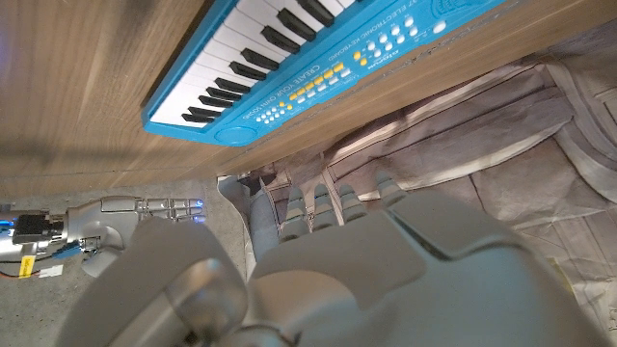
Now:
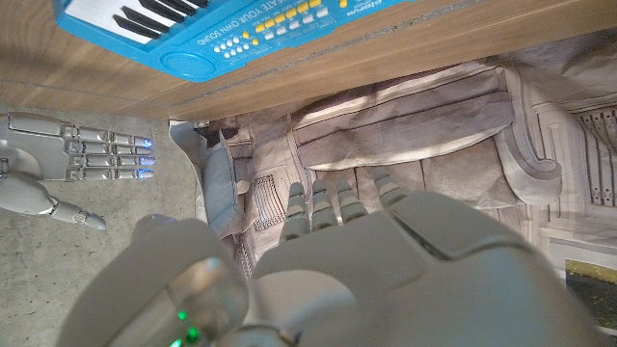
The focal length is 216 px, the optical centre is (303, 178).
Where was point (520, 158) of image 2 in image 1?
[596, 154]
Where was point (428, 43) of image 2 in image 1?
[451, 63]
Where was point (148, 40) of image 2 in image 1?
[205, 124]
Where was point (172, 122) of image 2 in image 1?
[219, 178]
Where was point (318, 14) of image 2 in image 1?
[342, 75]
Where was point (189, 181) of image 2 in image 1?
[237, 229]
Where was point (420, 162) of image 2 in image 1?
[470, 177]
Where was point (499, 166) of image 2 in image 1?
[571, 167]
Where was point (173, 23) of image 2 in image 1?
[223, 109]
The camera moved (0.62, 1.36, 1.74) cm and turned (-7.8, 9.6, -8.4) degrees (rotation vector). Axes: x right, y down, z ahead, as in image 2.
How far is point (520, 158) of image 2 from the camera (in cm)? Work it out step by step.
Same point in image 1: (596, 154)
Lens distortion: small
With the camera's turn undone = (596, 154) rotated by (7.8, -9.6, 8.4) degrees = (516, 165)
Shift in y = 165 - 158 = 7 px, too small to triangulate
Depth by eye ~ 48.4 cm
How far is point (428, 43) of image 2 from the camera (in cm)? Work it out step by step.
Same point in image 1: (451, 63)
Lens distortion: small, but non-square pixels can throw off triangulation
Depth by eye ~ 39.5 cm
